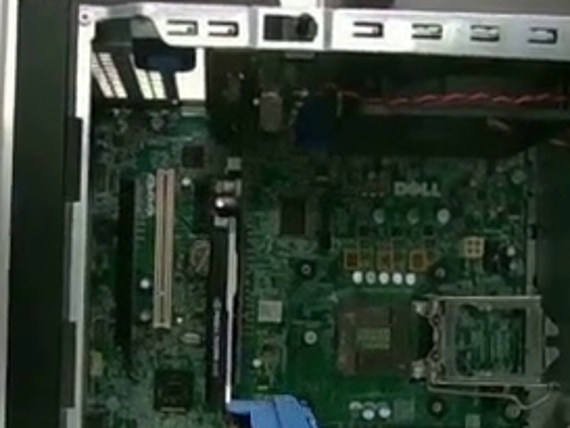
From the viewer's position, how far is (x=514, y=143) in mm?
392

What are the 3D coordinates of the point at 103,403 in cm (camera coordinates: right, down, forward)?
(-9.9, 10.4, 44.3)

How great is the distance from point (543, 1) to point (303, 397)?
0.882 ft

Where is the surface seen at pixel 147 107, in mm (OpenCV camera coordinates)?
(-76, -58, 458)

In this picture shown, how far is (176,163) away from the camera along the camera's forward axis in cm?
45.9

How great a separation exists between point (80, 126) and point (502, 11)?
0.953ft

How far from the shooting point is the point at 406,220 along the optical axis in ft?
1.535

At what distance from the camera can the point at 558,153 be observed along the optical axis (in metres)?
0.457

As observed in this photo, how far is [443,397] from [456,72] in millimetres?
208

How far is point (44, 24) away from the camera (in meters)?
0.304

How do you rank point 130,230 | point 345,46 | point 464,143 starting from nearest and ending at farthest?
point 345,46 → point 464,143 → point 130,230

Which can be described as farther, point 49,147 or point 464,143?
point 464,143

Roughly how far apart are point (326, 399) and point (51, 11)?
0.256 m

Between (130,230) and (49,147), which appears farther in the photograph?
(130,230)

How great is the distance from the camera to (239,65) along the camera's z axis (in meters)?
0.382

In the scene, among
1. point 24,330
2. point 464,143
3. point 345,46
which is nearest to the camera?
point 24,330

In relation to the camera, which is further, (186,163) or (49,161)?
(186,163)

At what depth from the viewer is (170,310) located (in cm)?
44.3

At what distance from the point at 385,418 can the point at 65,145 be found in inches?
9.76

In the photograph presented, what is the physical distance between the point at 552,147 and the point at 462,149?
8.9 centimetres

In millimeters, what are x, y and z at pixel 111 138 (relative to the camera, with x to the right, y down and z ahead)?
(-96, -41, 458)

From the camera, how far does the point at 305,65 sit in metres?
0.335

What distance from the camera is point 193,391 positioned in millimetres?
450
